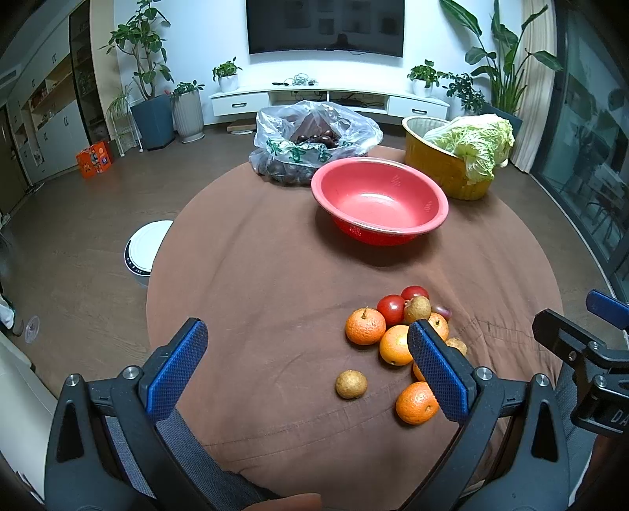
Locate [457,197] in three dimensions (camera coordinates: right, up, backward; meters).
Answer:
(0.298, 0.109, -0.408)

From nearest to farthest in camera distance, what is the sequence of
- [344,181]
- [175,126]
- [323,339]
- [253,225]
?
[323,339] < [253,225] < [344,181] < [175,126]

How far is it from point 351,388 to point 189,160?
202.4 cm

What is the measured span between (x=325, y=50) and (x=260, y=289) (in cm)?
221.6

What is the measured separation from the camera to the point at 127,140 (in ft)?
6.584

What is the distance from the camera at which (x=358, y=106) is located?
71.45 inches

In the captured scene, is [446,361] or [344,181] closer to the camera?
[446,361]

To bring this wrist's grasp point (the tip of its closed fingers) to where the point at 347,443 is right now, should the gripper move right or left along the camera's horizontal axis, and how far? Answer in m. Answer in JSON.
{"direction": "right", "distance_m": 0.034}

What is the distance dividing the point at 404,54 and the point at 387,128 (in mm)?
778

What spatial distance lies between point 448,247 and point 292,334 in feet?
0.831

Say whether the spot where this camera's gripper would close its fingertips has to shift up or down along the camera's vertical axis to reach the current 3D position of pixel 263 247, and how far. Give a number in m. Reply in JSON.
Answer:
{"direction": "up", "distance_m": 0.042}

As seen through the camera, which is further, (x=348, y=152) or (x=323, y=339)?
(x=348, y=152)

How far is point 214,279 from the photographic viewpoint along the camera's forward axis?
0.929ft

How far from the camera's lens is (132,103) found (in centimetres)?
165.6

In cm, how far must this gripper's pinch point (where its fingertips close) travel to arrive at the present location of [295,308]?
12.8

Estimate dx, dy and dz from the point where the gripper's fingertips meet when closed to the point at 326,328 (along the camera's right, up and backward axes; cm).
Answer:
(1.9, -4.2, -10.8)

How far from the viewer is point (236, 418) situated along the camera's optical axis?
6.83 inches

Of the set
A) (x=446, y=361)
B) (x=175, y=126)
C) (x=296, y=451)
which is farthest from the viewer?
(x=175, y=126)

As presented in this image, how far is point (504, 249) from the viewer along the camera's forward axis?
312 millimetres

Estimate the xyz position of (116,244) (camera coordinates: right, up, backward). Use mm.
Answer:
(-1091, 45, -1073)

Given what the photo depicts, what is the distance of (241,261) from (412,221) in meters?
0.258

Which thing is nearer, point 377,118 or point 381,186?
point 381,186

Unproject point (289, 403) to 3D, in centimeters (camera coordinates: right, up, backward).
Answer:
(-1.6, -13.4, -18.5)

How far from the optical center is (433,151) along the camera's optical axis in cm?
36.9

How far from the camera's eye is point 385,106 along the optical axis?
5.600 ft

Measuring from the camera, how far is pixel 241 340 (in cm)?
22.9

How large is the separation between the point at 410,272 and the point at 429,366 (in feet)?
0.720
